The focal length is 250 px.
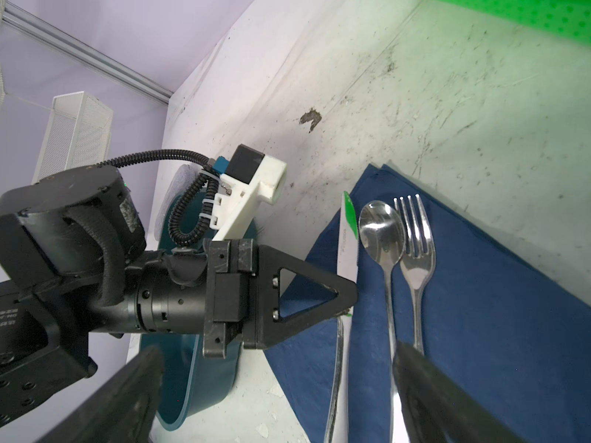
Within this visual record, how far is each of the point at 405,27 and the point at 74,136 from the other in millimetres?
544

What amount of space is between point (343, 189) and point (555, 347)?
157mm

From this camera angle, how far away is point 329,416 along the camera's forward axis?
20.3 centimetres

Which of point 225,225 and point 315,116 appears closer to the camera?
point 225,225

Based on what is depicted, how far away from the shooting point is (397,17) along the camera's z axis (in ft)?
0.751

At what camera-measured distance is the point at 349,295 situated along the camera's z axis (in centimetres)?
19.0

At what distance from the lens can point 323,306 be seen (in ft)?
0.606

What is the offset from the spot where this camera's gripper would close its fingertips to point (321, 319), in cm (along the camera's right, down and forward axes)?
(2.8, 1.8, 8.7)

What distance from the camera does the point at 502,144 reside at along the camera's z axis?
0.542 feet

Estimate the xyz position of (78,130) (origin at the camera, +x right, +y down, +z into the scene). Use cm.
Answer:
(-40.9, -16.0, 42.7)

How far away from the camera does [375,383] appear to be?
0.187 meters

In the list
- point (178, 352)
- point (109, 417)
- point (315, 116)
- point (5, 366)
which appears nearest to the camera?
point (109, 417)

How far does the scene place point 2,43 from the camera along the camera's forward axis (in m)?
0.458

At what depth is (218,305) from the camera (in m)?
0.147

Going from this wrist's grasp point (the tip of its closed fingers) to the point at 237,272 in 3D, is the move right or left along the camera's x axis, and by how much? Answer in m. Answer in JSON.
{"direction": "left", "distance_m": 0.027}

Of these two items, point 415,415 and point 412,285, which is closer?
point 415,415

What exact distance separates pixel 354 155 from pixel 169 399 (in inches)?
12.95

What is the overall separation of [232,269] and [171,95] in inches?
28.95

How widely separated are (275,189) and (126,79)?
690mm

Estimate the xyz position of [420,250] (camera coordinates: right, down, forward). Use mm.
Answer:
(87, 19, 183)

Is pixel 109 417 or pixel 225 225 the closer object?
pixel 109 417

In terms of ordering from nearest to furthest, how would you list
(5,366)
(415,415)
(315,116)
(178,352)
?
(415,415)
(5,366)
(315,116)
(178,352)

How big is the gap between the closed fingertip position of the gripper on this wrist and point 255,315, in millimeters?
77

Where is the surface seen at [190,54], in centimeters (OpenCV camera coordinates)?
(-25.8, -38.1, 57.3)

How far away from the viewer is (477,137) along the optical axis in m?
0.174

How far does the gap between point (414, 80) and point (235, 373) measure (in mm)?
332

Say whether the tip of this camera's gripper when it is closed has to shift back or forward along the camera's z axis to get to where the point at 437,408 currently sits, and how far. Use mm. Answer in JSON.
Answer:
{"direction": "back", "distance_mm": 21}
